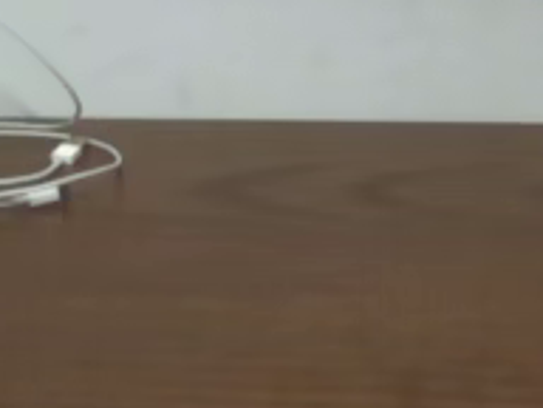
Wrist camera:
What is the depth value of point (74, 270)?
46.0 cm
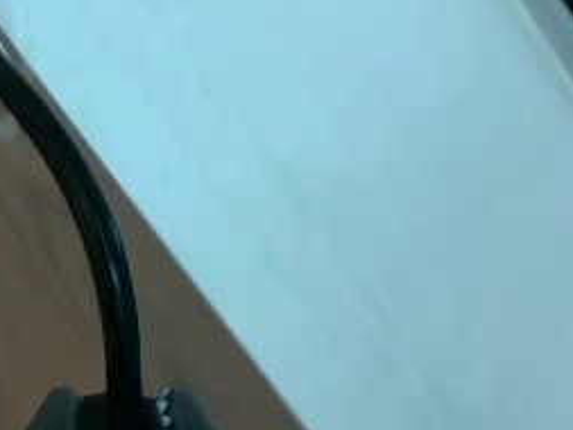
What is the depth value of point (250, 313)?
71.0 cm
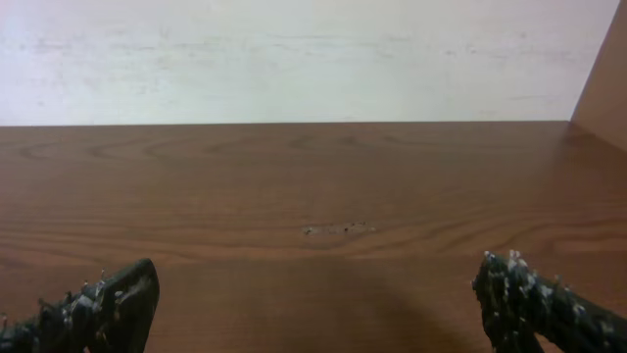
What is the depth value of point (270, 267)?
31.3 cm
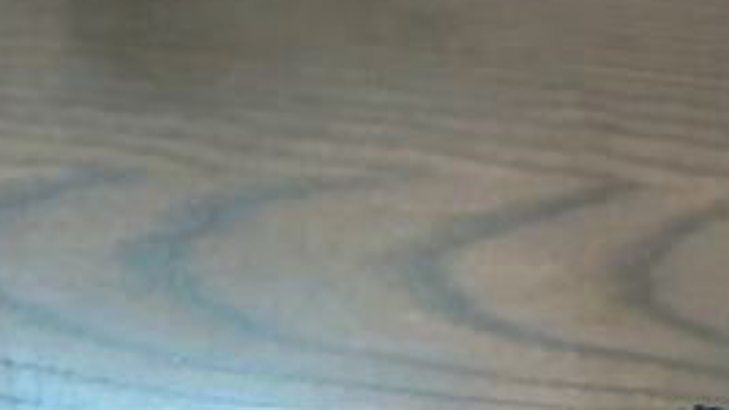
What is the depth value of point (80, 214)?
34.9 cm
